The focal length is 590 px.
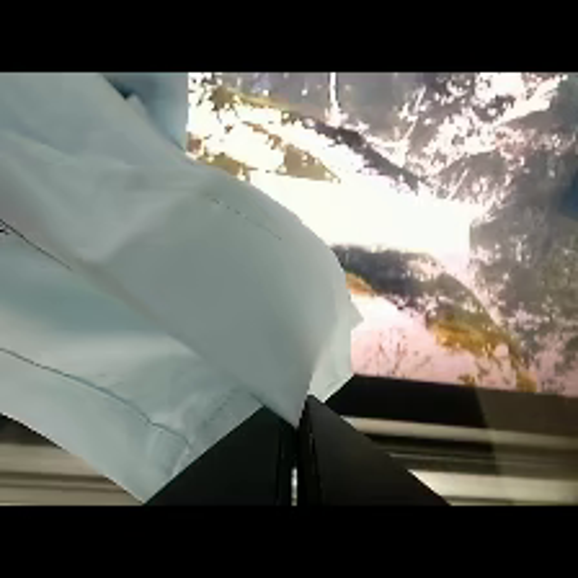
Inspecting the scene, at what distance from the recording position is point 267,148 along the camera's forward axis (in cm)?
32.8

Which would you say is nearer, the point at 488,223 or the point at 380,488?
the point at 380,488

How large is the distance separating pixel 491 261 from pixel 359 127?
0.135 metres

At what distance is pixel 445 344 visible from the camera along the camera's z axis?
1.398 ft

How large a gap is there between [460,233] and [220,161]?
0.529 feet

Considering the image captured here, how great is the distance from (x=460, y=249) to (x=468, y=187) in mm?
42

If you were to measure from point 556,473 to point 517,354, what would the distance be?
14.8 cm

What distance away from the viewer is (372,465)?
123 mm

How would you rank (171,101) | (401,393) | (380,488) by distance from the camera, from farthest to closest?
(401,393) → (171,101) → (380,488)

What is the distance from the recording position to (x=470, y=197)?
364mm

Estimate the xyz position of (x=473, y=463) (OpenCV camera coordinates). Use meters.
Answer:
(0.185, 0.119, 0.496)

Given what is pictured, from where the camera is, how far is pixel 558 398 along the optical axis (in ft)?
1.534

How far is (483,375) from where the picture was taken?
446 millimetres

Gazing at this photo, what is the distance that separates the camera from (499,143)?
1.135 ft

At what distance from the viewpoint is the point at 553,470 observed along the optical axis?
51.5 cm

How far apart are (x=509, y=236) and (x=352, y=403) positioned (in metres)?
0.161

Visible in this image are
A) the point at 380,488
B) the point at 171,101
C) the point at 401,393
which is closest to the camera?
the point at 380,488

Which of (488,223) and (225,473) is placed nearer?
(225,473)

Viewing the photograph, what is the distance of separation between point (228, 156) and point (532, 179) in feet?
0.615

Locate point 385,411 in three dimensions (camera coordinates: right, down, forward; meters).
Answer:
(0.102, 0.069, 0.454)

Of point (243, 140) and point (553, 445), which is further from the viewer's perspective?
point (553, 445)

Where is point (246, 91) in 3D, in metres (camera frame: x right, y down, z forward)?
(-0.003, -0.120, 0.310)

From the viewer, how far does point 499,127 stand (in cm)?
34.1
